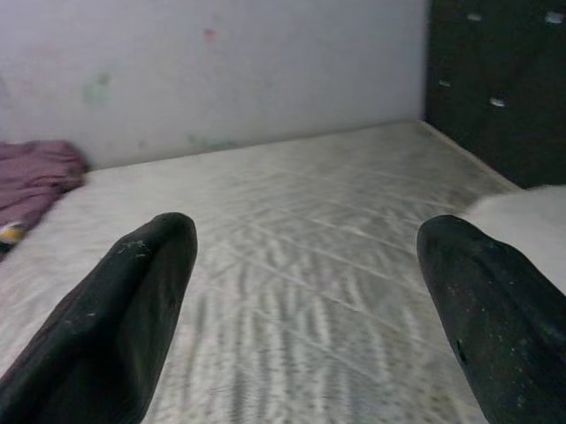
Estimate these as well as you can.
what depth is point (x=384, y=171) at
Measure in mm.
970 mm
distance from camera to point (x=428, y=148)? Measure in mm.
1042 mm
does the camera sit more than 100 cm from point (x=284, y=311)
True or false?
false
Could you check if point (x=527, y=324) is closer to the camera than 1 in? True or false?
false
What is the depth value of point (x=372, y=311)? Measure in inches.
22.6 in
